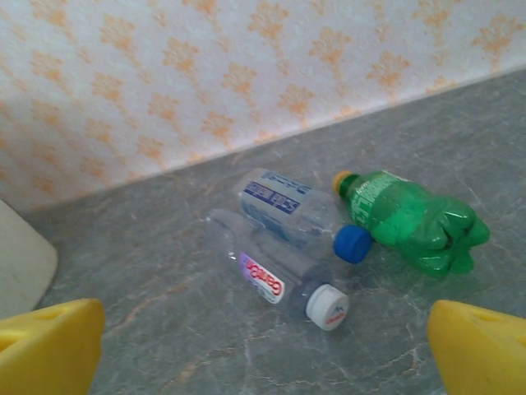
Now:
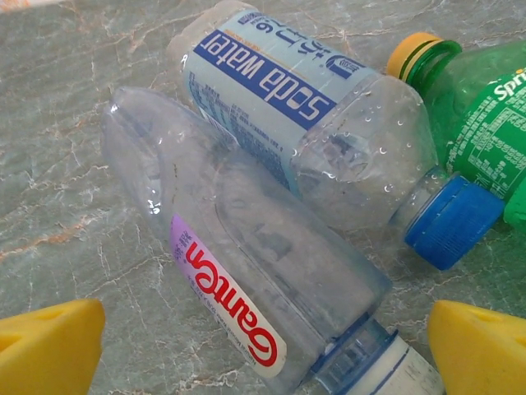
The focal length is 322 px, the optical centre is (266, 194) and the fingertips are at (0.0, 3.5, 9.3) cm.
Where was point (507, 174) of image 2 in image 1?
[366, 220]
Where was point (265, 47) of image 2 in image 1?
[272, 186]
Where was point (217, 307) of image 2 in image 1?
[259, 281]
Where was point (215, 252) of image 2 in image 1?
[257, 260]
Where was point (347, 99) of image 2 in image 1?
[304, 201]
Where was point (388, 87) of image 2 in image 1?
[319, 195]
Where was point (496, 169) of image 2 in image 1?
[363, 219]
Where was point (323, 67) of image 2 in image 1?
[295, 191]
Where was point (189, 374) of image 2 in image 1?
[249, 335]
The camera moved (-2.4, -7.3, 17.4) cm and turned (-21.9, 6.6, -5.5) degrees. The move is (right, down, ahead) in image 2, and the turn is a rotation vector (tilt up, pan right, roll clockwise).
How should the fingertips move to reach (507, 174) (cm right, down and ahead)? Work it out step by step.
Same point in image 1: (366, 220)
Lens distortion: small
With the camera's turn undone = (366, 220) rotated by (21.9, -6.6, 5.5) degrees = (332, 103)
Parallax in x = 332 − 507 = -175 px
Pixels from centre = 332 − 266 = 66 px
Depth = (focal length × move right − pixels from centre × move ahead) ÷ parallax = (322 × (-2.4) − 66 × 17.4) ÷ (-175) = (-772.8 − 1148.4) ÷ (-175) = -1921.2 ÷ (-175) = 11.0 cm
Right of the camera = (x − centre x) × depth ÷ focal length = (507 − 266) × 11.0 ÷ 322 = 8.2 cm
Down from the camera = (y − centre y) × depth ÷ focal length = (174 − 194) × 11.0 ÷ 322 = -0.7 cm
Offset = (right, down, depth) − fingertips = (8.2, -0.7, 11.0) − (0.0, 3.5, 9.3) = (8.2, -4.2, 1.7) cm
Between the fingers? no
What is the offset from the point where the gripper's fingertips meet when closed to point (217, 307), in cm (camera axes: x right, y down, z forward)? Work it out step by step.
Same point in image 1: (259, 281)
Lens distortion: small
With the camera's turn undone = (259, 281) rotated by (21.9, -6.6, 5.5) degrees = (220, 153)
Parallax in y = 153 − 307 = -154 px
Pixels from centre = 153 − 194 = -41 px
Depth = (focal length × move down − pixels from centre × move ahead) ÷ parallax = (322 × (-7.3) − (-41) × 17.4) ÷ (-154) = (-2350.6 − (-713.4)) ÷ (-154) = -1637.2 ÷ (-154) = 10.6 cm
Right of the camera = (x − centre x) × depth ÷ focal length = (217 − 266) × 10.6 ÷ 322 = -1.6 cm
Down from the camera = (y − centre y) × depth ÷ focal length = (307 − 194) × 10.6 ÷ 322 = 3.7 cm
Offset = (right, down, depth) − fingertips = (-1.6, 3.7, 10.6) − (0.0, 3.5, 9.3) = (-1.6, 0.2, 1.3) cm
Between the fingers? maybe
